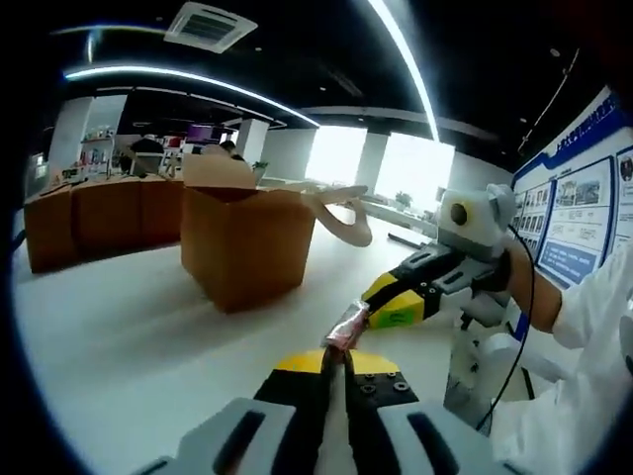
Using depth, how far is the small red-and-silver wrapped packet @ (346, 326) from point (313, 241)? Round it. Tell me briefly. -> Looks like 24 cm.
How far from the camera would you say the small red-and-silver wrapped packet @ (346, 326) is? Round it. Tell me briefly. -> It's 15 cm away.
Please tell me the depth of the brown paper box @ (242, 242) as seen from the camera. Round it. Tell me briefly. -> 13 cm from the camera.
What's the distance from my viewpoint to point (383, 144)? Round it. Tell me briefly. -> Looks like 408 cm.
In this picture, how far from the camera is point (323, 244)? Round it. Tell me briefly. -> Somewhere near 36 cm.
